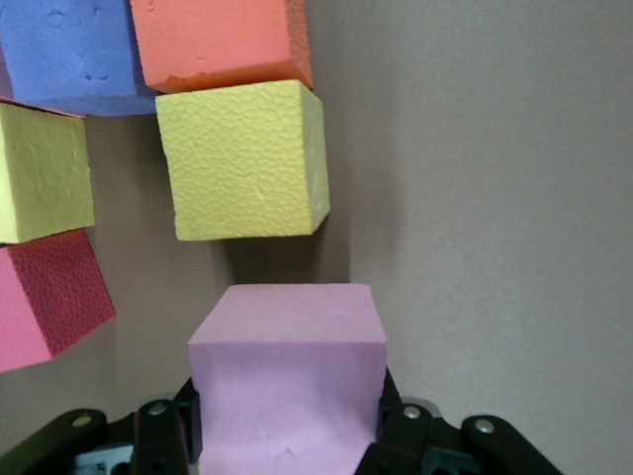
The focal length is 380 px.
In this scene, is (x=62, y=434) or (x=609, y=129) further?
(x=609, y=129)

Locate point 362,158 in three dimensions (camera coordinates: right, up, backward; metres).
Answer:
(0.023, 0.044, -0.205)

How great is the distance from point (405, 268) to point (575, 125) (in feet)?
0.361

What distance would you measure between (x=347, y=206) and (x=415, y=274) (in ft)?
0.177

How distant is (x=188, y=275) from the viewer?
234mm

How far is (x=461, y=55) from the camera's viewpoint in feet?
0.618

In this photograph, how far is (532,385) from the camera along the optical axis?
21.8 centimetres

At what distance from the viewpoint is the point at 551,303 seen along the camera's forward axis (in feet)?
0.678

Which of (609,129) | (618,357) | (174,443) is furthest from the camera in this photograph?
(618,357)

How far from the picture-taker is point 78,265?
0.224 m

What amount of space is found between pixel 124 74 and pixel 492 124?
172 millimetres

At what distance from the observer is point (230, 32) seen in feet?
0.475

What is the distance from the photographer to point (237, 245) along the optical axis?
22.5 cm

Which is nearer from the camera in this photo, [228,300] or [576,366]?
[228,300]

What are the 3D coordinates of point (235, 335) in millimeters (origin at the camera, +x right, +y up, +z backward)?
(-27, -30, -123)

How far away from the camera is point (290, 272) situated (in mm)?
223

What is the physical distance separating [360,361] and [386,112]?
13.3 centimetres
